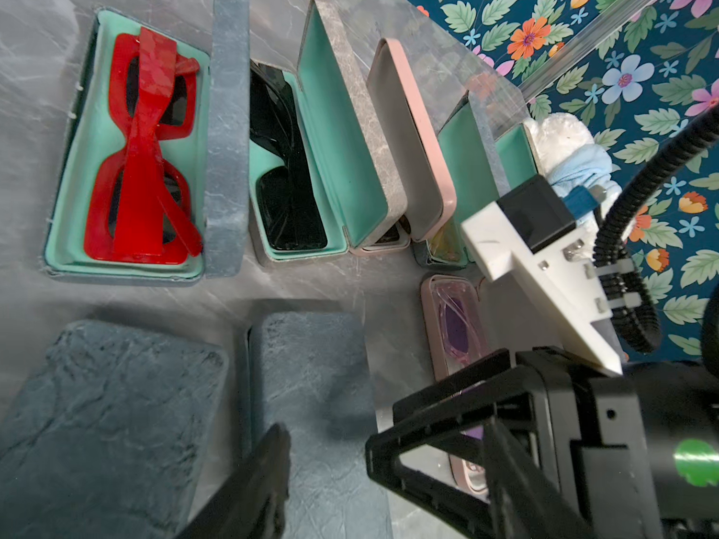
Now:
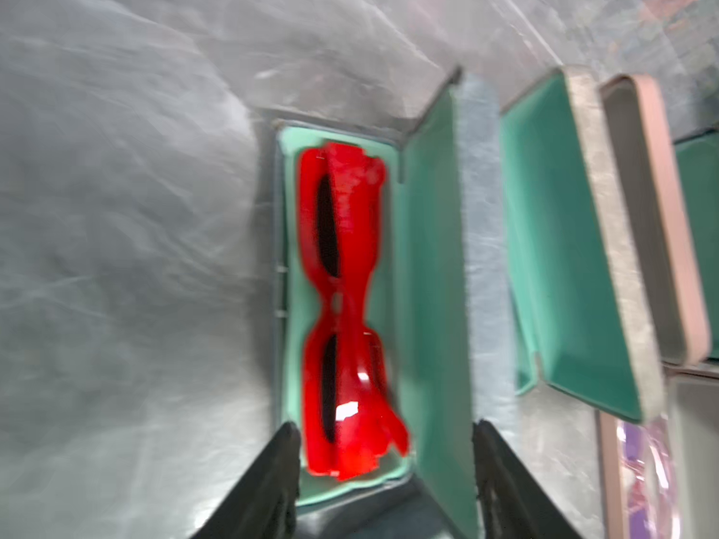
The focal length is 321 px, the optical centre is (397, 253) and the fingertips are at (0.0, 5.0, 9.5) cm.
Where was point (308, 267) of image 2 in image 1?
[115, 113]
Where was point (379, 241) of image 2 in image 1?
[192, 115]
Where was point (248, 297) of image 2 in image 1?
[47, 120]
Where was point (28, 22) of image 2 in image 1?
out of view
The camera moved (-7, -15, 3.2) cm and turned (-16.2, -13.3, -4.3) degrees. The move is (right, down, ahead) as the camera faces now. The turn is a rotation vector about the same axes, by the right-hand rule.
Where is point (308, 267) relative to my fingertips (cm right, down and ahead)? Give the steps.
Match in image 1: (115, 113)
Lens distortion: small
With the camera's turn undone = (115, 113) rotated by (16.2, 13.3, 4.3) degrees = (205, 3)
Parallax in y = 3 - 267 = -264 px
Pixels from centre = 3 - 253 = -250 px
Depth = (focal length * move down - pixels from centre * move ahead) / parallax = (321 * (-15) - (-250) * 3.2) / (-264) = (-4815 - (-800)) / (-264) = -4015 / (-264) = 15.2 cm
Right of the camera = (x - centre x) * depth / focal length = (308 - 397) * 15.2 / 321 = -4.2 cm
Down from the camera = (y - centre y) * depth / focal length = (267 - 253) * 15.2 / 321 = 0.7 cm
Offset = (right, down, depth) - fingertips = (-4.2, 0.7, 15.2) - (0.0, 5.0, 9.5) = (-4.2, -4.3, 5.7) cm
Between the fingers? no
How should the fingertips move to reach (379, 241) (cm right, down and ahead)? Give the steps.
Match in image 1: (192, 115)
Lens distortion: small
With the camera's turn undone = (192, 115) rotated by (16.2, 13.3, 4.3) degrees = (274, 1)
Parallax in y = 1 - 241 = -240 px
Pixels from centre = 1 - 253 = -252 px
Depth = (focal length * move down - pixels from centre * move ahead) / parallax = (321 * (-15) - (-252) * 3.2) / (-240) = (-4815 - (-806.4)) / (-240) = -4008.6 / (-240) = 16.7 cm
Right of the camera = (x - centre x) * depth / focal length = (379 - 397) * 16.7 / 321 = -0.9 cm
Down from the camera = (y - centre y) * depth / focal length = (241 - 253) * 16.7 / 321 = -0.6 cm
Offset = (right, down, depth) - fingertips = (-0.9, -0.6, 16.7) - (0.0, 5.0, 9.5) = (-0.9, -5.6, 7.2) cm
Between the fingers? no
